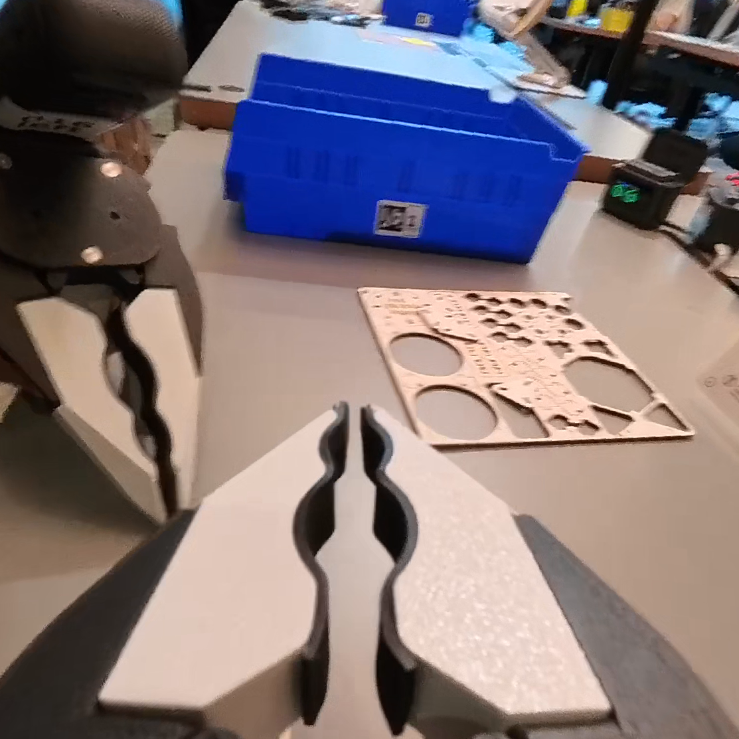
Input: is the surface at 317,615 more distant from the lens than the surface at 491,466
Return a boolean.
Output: False
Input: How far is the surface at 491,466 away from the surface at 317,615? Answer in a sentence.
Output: The distance of the surface at 491,466 from the surface at 317,615 is about 23.7cm.
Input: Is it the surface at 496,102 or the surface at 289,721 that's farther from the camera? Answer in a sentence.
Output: In this photo, of the surface at 496,102 and the surface at 289,721, the more distant one is the surface at 496,102.
